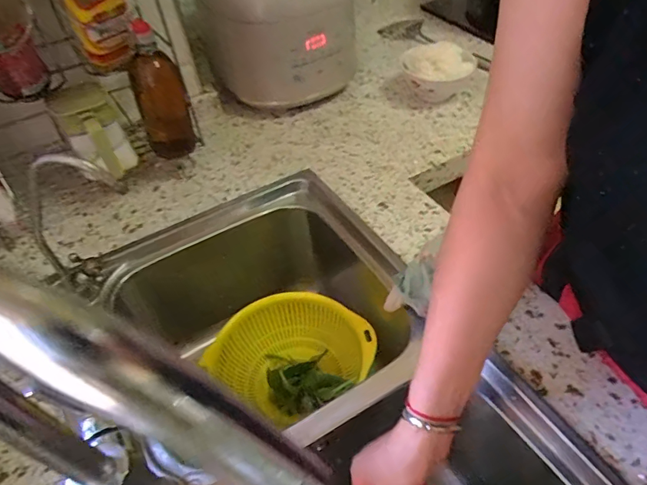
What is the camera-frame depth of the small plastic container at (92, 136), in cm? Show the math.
Opposite edges: (68, 86), (122, 177)
Actual span parallel to the image plane ≈ 14.5 cm
Span in pixels = sqrt((122 - 68)^2 + (177 - 86)^2) = 106 px
Focal length ≈ 460 px
Distance = focal length * actual span / span in pixels = 460 * 14.5 / 106 = 62.9 cm
